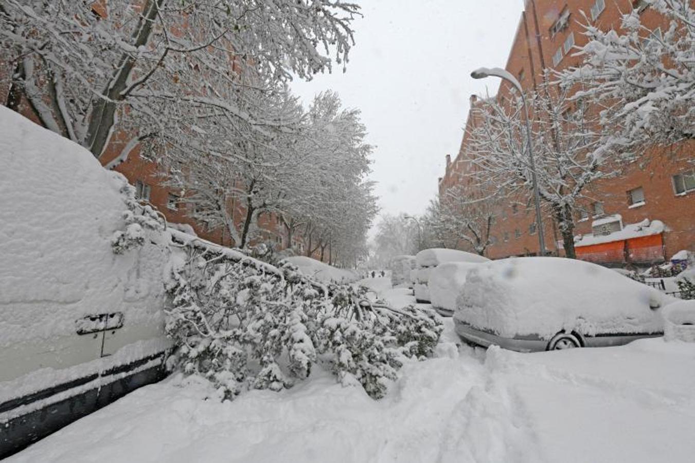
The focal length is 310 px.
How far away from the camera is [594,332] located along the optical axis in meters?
4.48

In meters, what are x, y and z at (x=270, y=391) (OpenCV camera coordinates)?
(-0.78, 1.64, 3.19)

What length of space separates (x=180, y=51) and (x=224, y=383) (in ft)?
14.1

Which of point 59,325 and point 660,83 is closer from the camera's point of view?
point 59,325

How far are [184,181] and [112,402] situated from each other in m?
11.3

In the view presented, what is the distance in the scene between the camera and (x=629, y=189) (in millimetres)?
17203

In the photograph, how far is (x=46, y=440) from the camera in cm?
206

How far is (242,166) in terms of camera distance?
26.7 ft

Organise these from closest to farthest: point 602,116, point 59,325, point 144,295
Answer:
1. point 59,325
2. point 144,295
3. point 602,116

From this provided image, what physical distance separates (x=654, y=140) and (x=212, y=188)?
45.2ft

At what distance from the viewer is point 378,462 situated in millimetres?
2209

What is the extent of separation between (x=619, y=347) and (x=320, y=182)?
449 inches

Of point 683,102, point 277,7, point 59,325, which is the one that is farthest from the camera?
point 683,102

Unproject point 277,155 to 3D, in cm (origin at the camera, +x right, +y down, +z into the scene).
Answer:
(-252, -273, 1116)

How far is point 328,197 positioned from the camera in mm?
15211

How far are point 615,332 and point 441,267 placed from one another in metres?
3.84

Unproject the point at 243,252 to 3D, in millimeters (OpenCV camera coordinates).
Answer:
(-1485, 296, 4441)

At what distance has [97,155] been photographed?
230 inches

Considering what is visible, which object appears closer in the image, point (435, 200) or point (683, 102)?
point (683, 102)

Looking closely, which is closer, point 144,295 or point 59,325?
point 59,325

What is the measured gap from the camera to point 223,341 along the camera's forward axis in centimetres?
338

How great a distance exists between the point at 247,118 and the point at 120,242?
4.12 m

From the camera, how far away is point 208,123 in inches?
274
